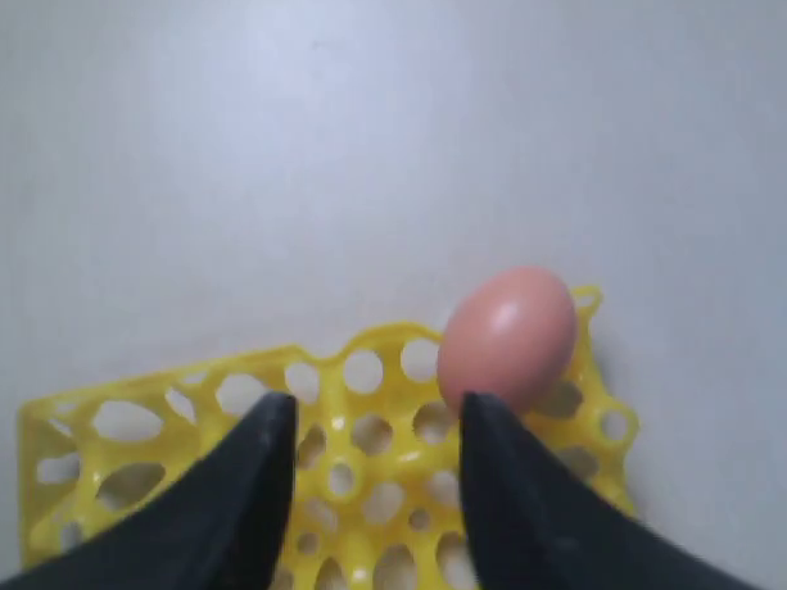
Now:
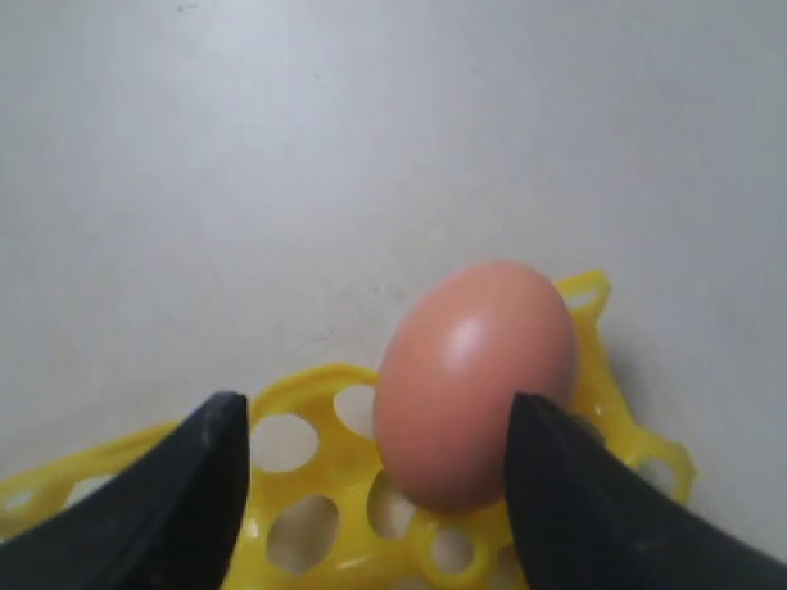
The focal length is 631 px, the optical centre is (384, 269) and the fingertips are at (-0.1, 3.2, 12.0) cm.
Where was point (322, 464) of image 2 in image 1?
[382, 395]
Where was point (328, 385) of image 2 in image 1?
[399, 336]
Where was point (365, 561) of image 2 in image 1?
[418, 454]
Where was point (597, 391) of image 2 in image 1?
[582, 365]
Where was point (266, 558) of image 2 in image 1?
[350, 442]
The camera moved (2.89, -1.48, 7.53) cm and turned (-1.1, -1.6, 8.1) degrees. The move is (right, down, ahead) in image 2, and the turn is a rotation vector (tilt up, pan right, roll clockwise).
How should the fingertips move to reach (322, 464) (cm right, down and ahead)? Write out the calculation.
In image 1: (382, 395)
Lens distortion: small
Without the rotation = (382, 395) rotated by (1.1, 1.6, -8.1) degrees = (416, 380)
Parallax in x = 416 - 322 = 94 px
Pixels from centre = 416 - 384 = 32 px
Depth = (focal length * move right - pixels from centre * move ahead) / parallax = (631 * 2.89 - 32 * 7.53) / 94 = (1823.59 - 240.96) / 94 = 1582.63 / 94 = 16.8 cm
Right of the camera = (x - centre x) * depth / focal length = (322 - 384) * 16.8 / 631 = -1.7 cm
Down from the camera = (y - centre y) * depth / focal length = (464 - 269) * 16.8 / 631 = 5.2 cm
Offset = (right, down, depth) - fingertips = (-1.7, 5.2, 16.8) - (-0.1, 3.2, 12.0) = (-1.6, 2.0, 4.8) cm
Between the fingers? no
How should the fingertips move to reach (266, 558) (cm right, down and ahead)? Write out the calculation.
In image 1: (350, 442)
Lens distortion: small
Without the rotation = (350, 442) rotated by (1.1, 1.6, -8.1) degrees = (391, 431)
Parallax in y = 431 - 558 = -127 px
Pixels from centre = 431 - 269 = 162 px
Depth = (focal length * move down - pixels from centre * move ahead) / parallax = (631 * (-1.48) - 162 * 7.53) / (-127) = (-933.88 - 1219.86) / (-127) = -2153.74 / (-127) = 17.0 cm
Right of the camera = (x - centre x) * depth / focal length = (266 - 384) * 17.0 / 631 = -3.2 cm
Down from the camera = (y - centre y) * depth / focal length = (558 - 269) * 17.0 / 631 = 7.8 cm
Offset = (right, down, depth) - fingertips = (-3.2, 7.8, 17.0) - (-0.1, 3.2, 12.0) = (-3.1, 4.6, 5.0) cm
Between the fingers? no
